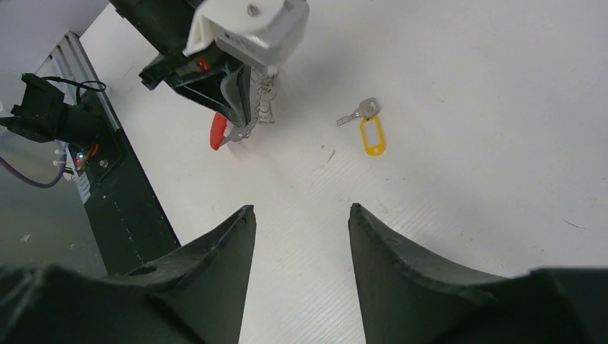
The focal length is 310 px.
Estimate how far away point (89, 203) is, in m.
0.518
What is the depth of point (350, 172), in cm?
35.1
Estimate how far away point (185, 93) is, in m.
0.278
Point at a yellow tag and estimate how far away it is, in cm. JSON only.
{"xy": [373, 136], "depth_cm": 34.9}
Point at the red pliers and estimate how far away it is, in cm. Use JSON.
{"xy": [244, 127], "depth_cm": 31.7}
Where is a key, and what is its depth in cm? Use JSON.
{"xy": [361, 112], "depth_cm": 36.1}
